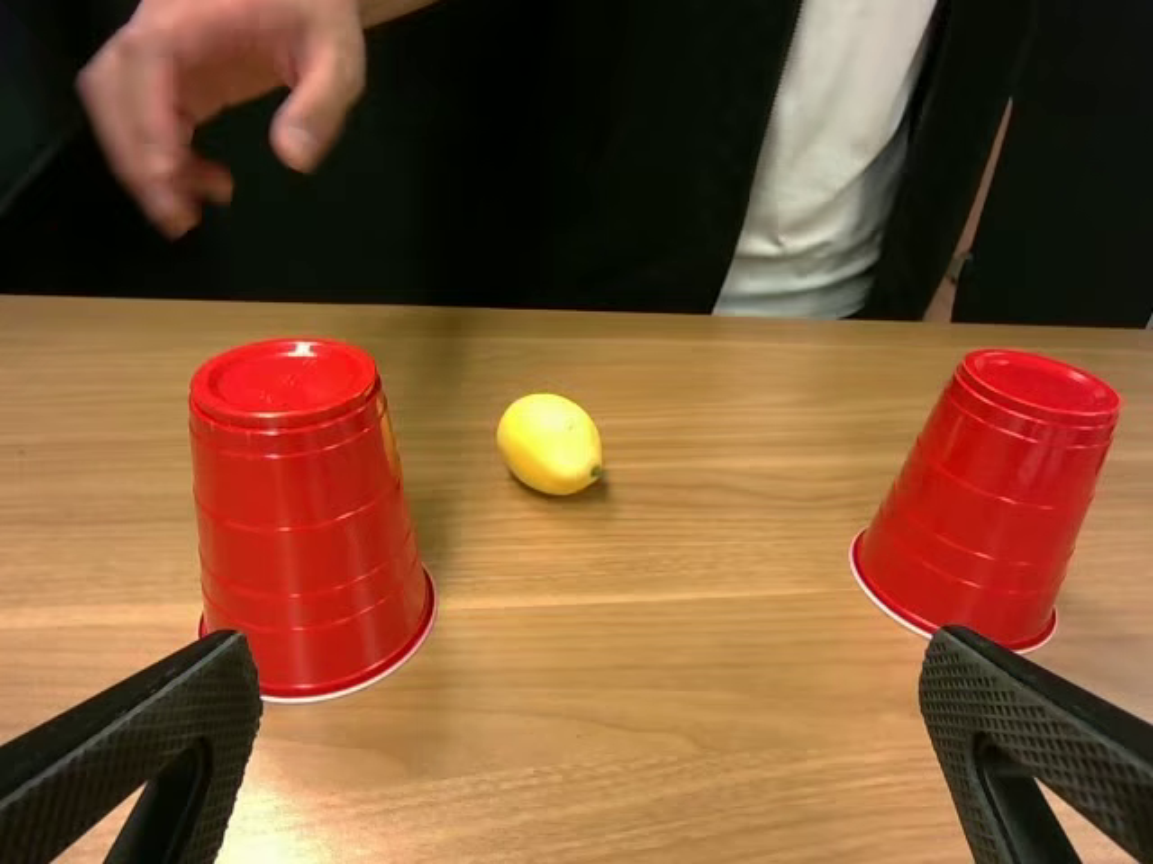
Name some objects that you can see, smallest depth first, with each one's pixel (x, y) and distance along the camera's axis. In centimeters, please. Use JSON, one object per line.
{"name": "red plastic cup", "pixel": [308, 551], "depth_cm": 24.2}
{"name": "red plastic cup", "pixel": [977, 530], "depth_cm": 28.1}
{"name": "yellow lemon", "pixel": [550, 443], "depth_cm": 36.1}

